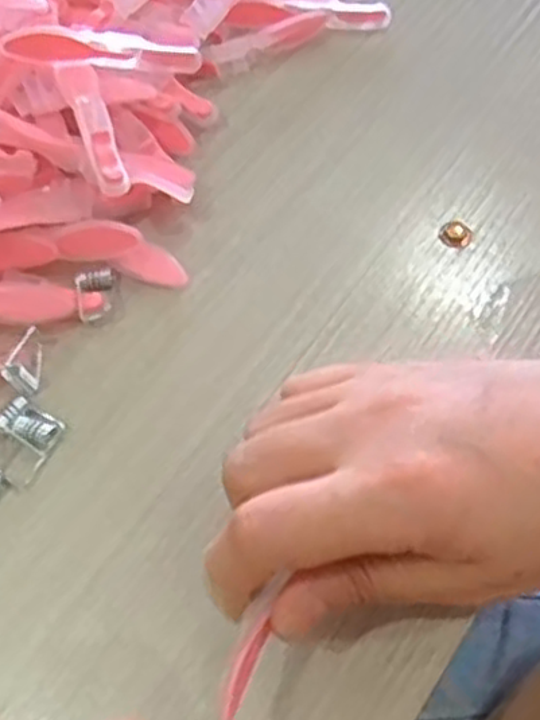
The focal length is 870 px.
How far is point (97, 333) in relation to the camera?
322 millimetres

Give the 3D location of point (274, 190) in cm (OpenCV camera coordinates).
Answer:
(0.2, -6.8, 34.0)

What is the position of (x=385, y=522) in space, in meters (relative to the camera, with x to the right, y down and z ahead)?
(0.029, 0.040, 0.216)

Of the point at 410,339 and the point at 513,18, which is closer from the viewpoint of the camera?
the point at 410,339

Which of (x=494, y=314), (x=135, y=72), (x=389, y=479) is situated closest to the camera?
(x=389, y=479)

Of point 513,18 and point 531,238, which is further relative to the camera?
point 513,18

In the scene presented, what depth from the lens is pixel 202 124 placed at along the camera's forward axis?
357mm

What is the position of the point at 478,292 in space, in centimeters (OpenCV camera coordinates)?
(7.6, -2.4, 31.0)

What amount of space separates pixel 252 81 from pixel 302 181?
62 mm

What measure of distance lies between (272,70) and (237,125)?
3.5 cm

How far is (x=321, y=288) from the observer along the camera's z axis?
319mm

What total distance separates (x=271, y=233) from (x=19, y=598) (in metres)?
0.154

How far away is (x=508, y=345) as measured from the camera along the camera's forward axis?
0.299 m

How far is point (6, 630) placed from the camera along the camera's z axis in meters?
0.276

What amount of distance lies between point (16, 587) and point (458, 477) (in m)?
0.148

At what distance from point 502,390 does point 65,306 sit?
16.4 cm

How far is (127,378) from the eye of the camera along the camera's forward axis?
313 mm

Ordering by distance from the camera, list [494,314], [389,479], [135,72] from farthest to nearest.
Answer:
[135,72] → [494,314] → [389,479]

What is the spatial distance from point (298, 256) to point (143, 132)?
3.33 inches

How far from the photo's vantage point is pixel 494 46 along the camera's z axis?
364mm

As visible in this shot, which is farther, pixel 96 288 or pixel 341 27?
pixel 341 27

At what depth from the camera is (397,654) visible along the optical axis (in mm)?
260

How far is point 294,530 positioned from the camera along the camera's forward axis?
218 millimetres
